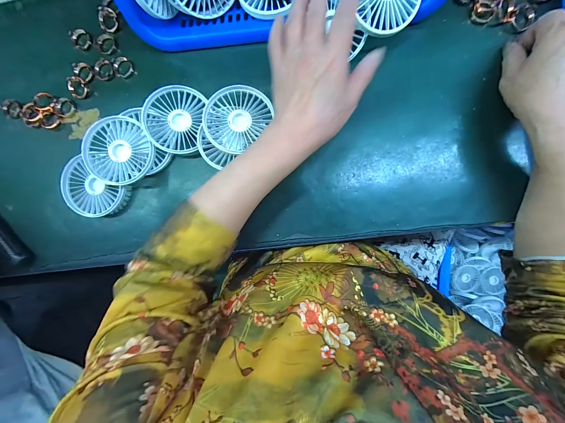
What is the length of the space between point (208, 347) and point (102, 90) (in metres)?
0.398

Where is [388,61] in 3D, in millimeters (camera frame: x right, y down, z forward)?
(129, -183, 294)

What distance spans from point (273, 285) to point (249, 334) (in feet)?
0.174

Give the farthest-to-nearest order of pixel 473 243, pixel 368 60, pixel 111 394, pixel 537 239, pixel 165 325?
pixel 473 243, pixel 537 239, pixel 368 60, pixel 165 325, pixel 111 394

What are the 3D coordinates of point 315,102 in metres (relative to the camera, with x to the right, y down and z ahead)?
(0.029, -0.098, 0.216)

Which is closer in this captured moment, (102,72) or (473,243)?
(102,72)

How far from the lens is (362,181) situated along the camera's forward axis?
30.5cm

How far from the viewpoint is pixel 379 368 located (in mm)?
161

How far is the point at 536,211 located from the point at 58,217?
605mm

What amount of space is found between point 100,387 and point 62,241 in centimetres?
29.8

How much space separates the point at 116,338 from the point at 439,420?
227 millimetres

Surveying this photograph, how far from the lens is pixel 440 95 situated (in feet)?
0.958

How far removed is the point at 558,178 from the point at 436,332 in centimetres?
18.8

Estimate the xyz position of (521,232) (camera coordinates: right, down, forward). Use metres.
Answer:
(0.270, 0.024, 0.273)

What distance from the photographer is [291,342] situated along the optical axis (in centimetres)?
17.9

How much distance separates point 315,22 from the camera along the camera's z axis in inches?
8.61

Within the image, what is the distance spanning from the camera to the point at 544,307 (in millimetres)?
246

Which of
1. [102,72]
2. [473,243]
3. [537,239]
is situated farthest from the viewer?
[473,243]

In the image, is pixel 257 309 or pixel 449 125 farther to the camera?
pixel 449 125

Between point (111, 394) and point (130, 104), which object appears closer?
point (111, 394)

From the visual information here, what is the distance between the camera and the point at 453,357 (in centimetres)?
18.5

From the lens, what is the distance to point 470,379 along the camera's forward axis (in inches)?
6.79
